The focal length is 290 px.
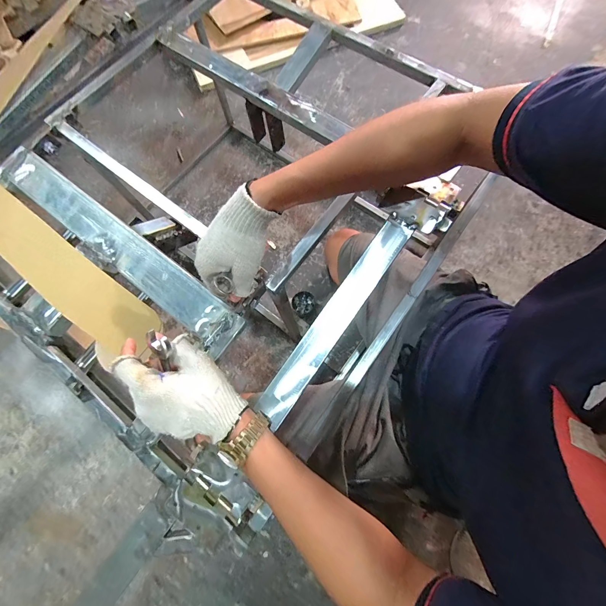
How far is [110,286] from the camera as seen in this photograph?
41.3 cm

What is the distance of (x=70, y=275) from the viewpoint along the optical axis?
0.414 meters

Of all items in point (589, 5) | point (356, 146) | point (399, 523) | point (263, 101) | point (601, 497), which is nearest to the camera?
point (601, 497)

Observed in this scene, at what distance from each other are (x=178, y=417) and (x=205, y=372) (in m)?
0.052

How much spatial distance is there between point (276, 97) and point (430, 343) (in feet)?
1.589

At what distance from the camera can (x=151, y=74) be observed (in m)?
1.083

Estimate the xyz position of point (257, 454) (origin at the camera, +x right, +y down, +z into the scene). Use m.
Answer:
(-0.050, 0.164, 0.311)

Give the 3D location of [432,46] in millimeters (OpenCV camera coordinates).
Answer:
(460, -911, 1023)

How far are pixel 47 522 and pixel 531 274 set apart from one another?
1.387m

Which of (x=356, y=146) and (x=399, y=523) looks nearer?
(x=356, y=146)

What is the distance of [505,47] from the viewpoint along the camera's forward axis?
3.294ft

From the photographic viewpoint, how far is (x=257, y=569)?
2.184 feet

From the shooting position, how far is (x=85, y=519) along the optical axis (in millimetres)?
681

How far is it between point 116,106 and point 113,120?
7.2 cm

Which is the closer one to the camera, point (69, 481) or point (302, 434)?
point (302, 434)

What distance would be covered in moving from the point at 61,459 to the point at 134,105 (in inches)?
45.29

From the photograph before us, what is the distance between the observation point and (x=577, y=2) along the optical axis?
3.284 ft

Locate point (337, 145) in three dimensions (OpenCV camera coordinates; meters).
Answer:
(0.037, -0.168, 0.308)

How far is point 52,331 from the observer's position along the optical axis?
41.1 cm

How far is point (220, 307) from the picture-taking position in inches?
15.31

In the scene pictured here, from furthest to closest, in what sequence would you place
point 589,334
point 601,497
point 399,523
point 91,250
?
1. point 399,523
2. point 91,250
3. point 589,334
4. point 601,497

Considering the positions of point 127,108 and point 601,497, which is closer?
point 601,497
